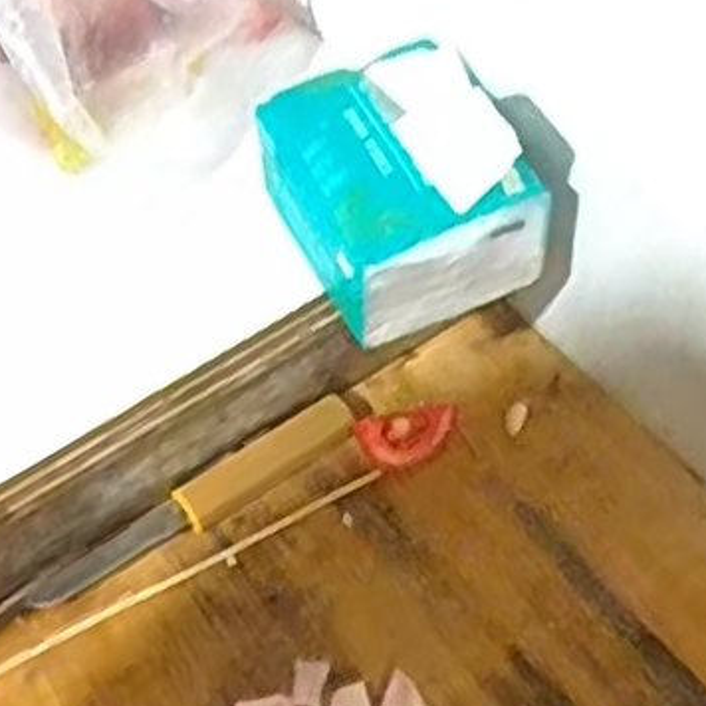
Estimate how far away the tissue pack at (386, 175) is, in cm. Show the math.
Opposite edges: (347, 67), (458, 316)
Real size parallel to the image plane: about 12.5 cm
Size in pixels = sqrt((458 - 347)^2 + (316 - 67)^2) = 273 px
Focal length: about 1210 px
Depth = focal length * real size / size in pixels = 1210 * 12.5 / 273 = 55.4 cm
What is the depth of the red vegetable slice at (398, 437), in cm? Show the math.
Opposite edges: (352, 434), (457, 412)
Real size parallel to the image plane: about 5.3 cm
Size in pixels = sqrt((457 - 352)^2 + (434 - 412)^2) = 107 px
Depth = focal length * real size / size in pixels = 1210 * 5.3 / 107 = 59.9 cm
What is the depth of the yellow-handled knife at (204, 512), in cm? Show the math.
Opposite edges: (36, 609), (350, 407)
Real size parallel to the image plane: about 18.2 cm
Size in pixels = sqrt((350 - 36)^2 + (609 - 407)^2) = 373 px
Depth = focal length * real size / size in pixels = 1210 * 18.2 / 373 = 59.0 cm
